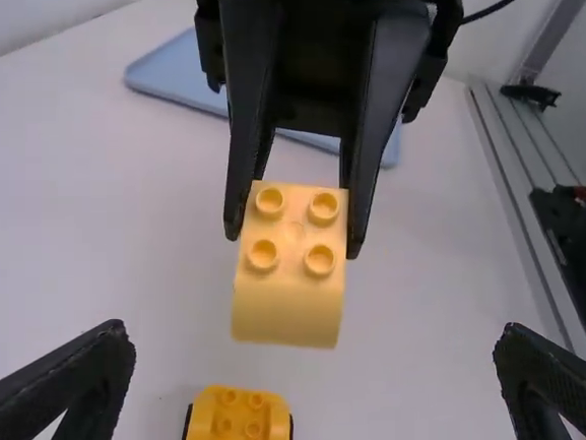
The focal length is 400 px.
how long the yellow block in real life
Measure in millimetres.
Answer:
47
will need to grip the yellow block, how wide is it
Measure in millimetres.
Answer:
30
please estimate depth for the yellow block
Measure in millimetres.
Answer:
111
